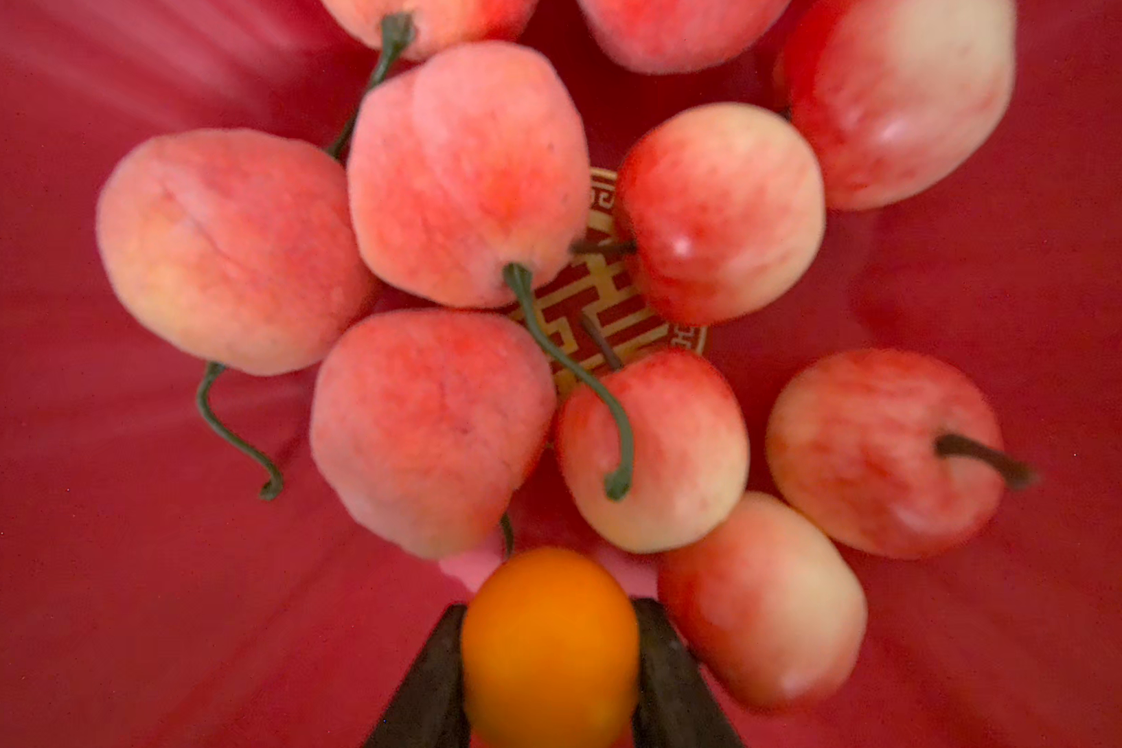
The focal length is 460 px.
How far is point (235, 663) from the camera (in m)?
0.09
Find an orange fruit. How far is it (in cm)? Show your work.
Location: (551, 631)
Edges: (462, 661), (638, 661)
Size in the image = 638 − 462 = 176 px
Actual size ≈ 2.9 cm
Distance from the camera = focal length × actual size ÷ size in the image = 460 × 2.9 ÷ 176 = 7.6 cm
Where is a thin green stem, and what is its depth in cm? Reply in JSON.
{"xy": [217, 368], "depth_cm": 8.4}
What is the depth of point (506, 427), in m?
0.07
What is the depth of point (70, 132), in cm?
8.4
